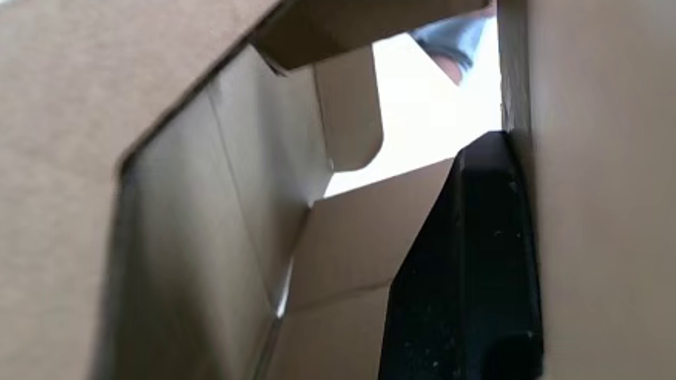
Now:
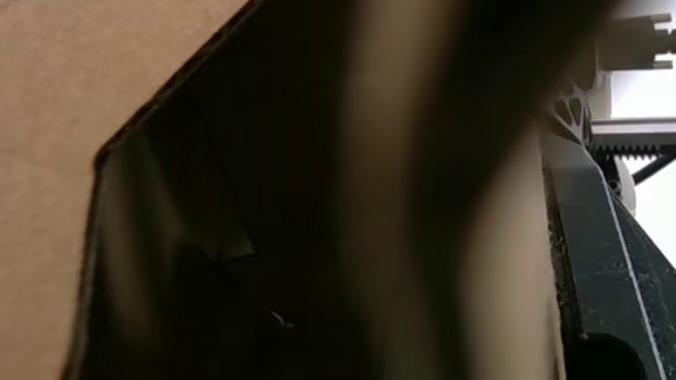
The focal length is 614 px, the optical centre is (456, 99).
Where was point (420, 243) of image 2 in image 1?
on the gripper
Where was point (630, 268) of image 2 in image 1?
on the gripper
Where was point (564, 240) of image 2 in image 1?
on the gripper
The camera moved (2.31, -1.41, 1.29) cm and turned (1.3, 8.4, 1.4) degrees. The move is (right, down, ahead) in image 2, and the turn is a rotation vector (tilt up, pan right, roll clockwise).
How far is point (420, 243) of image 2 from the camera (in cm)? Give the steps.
Match in image 1: it moves with the camera, so can't triangulate
Depth by eye: about 7.6 cm
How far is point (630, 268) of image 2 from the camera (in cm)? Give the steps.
Match in image 1: it moves with the camera, so can't triangulate
Depth by eye: about 6.5 cm
